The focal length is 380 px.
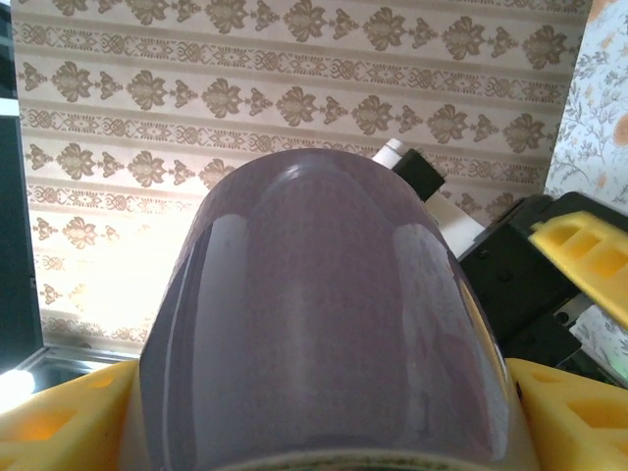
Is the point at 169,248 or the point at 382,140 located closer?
the point at 382,140

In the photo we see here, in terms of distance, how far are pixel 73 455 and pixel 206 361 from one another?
30 millimetres

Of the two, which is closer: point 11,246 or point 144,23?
point 144,23

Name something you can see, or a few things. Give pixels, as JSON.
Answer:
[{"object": "mug", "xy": [324, 304]}]

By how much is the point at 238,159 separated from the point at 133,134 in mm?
201

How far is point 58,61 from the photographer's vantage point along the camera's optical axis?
68.1cm

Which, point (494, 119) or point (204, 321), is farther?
point (494, 119)

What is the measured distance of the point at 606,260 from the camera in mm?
126

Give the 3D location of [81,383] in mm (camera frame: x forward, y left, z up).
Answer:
(81, 50, -32)

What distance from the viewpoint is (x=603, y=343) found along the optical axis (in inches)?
18.00

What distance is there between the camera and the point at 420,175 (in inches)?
6.88

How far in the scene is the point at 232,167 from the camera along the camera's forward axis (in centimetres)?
71.4

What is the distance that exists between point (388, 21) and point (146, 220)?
571 mm

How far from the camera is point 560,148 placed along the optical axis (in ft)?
1.930

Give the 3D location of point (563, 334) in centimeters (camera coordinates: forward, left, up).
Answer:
(17.9, -11.7, -4.7)

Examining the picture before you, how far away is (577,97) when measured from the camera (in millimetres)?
561

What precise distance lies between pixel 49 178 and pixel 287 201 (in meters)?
0.827

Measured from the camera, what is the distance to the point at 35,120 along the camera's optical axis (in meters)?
0.709
